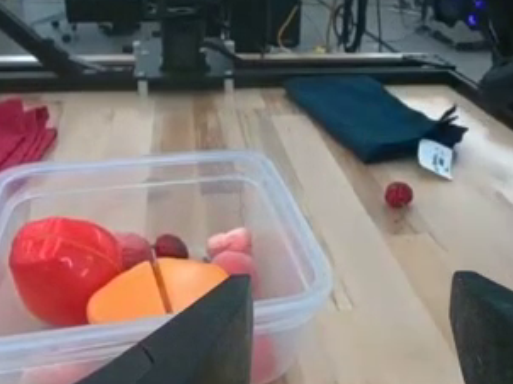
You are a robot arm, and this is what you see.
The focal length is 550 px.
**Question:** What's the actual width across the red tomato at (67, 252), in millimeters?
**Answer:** 53 mm

